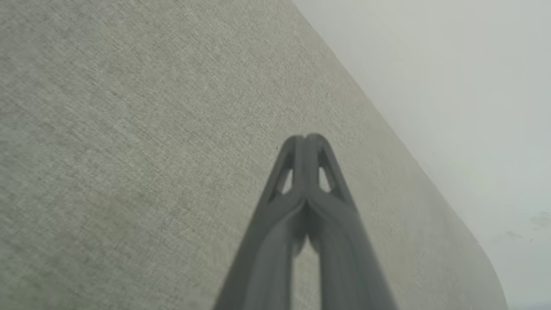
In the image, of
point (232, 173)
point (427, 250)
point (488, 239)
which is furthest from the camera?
point (488, 239)

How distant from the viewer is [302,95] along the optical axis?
321 millimetres

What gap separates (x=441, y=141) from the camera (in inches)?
28.12

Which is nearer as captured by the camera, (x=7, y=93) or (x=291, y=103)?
(x=7, y=93)

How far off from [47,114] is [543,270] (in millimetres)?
1213

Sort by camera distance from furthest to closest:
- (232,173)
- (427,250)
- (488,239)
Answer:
(488,239) → (427,250) → (232,173)

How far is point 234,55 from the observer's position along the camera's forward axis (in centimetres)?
27.0

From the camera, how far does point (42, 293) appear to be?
5.70 inches

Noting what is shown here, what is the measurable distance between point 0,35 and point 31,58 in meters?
0.014

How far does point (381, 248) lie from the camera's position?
32.1cm

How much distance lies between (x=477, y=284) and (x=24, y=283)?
21.16 inches

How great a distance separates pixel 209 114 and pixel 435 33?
0.485m

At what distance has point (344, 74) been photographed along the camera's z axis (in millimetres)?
428

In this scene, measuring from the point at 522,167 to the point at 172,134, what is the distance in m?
0.779

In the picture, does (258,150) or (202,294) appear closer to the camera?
(202,294)

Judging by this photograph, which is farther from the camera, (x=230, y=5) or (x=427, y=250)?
(x=427, y=250)

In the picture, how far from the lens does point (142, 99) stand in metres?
0.199

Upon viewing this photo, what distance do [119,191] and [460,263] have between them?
45.4 cm

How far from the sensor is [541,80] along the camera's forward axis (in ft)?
1.865

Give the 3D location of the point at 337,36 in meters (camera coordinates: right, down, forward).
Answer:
(0.108, -0.208, 0.608)

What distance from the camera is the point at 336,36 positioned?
0.608 m

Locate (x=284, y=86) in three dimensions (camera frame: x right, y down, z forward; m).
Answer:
(0.008, -0.059, 0.304)

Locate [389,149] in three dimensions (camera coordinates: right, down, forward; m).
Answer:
(0.141, -0.007, 0.435)
